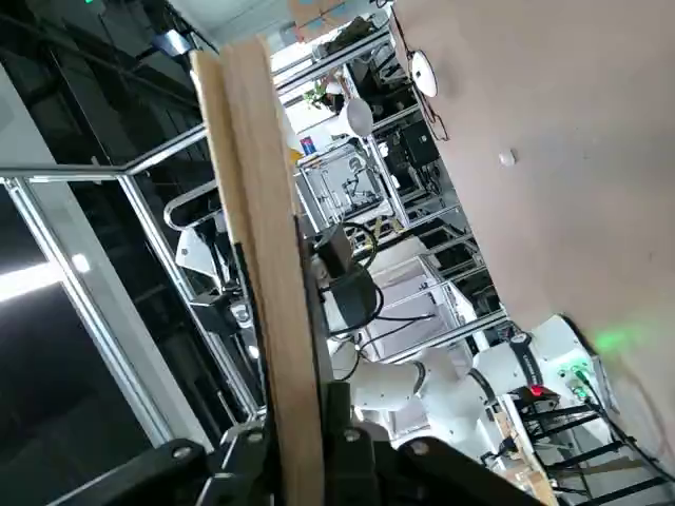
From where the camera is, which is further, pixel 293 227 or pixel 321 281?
pixel 321 281

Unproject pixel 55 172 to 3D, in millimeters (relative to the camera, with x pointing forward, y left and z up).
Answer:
(1219, 854, 249)

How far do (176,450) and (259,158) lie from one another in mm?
76

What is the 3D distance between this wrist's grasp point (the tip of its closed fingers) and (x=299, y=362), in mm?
58

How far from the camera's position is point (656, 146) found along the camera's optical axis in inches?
18.07

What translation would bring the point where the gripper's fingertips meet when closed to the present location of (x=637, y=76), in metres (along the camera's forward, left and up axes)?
(0.288, -0.335, 0.250)

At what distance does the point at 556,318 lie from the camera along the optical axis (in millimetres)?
990

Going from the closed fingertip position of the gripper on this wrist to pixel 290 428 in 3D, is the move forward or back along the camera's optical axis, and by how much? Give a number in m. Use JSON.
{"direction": "back", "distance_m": 0.049}

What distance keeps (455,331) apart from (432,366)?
742 mm

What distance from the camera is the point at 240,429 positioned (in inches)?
5.48

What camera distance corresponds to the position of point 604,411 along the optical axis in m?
0.945

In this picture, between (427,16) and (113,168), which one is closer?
(427,16)

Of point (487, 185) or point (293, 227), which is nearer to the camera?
point (293, 227)

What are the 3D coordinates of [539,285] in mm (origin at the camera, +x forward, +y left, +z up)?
(1082, -533, -81)

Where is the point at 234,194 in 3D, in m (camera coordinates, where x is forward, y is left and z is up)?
(0.098, 0.025, 0.014)

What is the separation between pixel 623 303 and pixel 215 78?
0.787 m

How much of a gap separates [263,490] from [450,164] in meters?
1.484

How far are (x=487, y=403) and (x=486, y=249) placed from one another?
27.28 inches

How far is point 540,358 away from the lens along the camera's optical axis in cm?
94.6

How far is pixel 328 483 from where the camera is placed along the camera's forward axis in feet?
0.275

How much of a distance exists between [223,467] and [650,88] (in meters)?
0.542

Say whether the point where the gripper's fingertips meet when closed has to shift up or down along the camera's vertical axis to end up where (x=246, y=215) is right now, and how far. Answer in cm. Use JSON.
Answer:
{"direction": "up", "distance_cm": 6.4}

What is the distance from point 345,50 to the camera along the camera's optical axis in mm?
1481

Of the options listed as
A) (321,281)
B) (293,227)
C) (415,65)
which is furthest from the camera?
(415,65)

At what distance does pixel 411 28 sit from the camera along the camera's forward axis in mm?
1204

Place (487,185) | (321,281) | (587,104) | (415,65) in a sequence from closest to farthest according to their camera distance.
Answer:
1. (321,281)
2. (587,104)
3. (487,185)
4. (415,65)

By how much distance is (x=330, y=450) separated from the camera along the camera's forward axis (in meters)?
0.108
